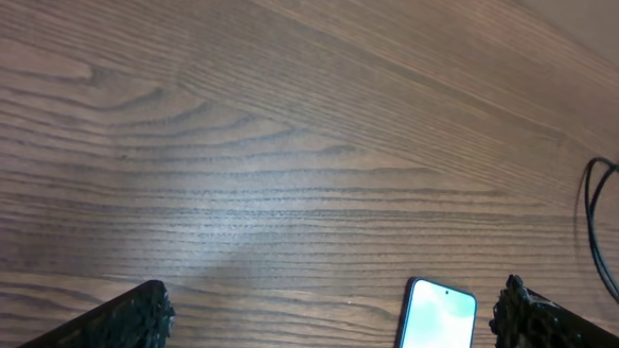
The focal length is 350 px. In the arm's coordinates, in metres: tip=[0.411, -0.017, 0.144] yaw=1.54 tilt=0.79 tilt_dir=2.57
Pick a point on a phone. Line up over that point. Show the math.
Phone: pixel (435, 337)
Going straight down, the gripper lands at: (230, 270)
Gap right in the picture ≈ 0.167 m
Gap up in the picture ≈ -0.056 m
Picture right, in the arm's axes = (cos(yaw), sin(yaw)) = (cos(1.54), sin(1.54)) = (0.031, 1.000)
Picture up, in the arm's axes = (-sin(yaw), cos(yaw)) = (-1.000, 0.031)
Move = gap right × picture right + gap up × picture up = 0.167 × (0.031, 1.000) + (-0.056) × (-1.000, 0.031) = (0.061, 0.165) m
New position = tip + move = (0.411, -0.017) + (0.061, 0.165) = (0.472, 0.148) m
Length of the move = √(0.061² + 0.165²) = 0.176 m
Lined up to begin with (within 0.02 m)? 0.176 ≥ 0.02, so no
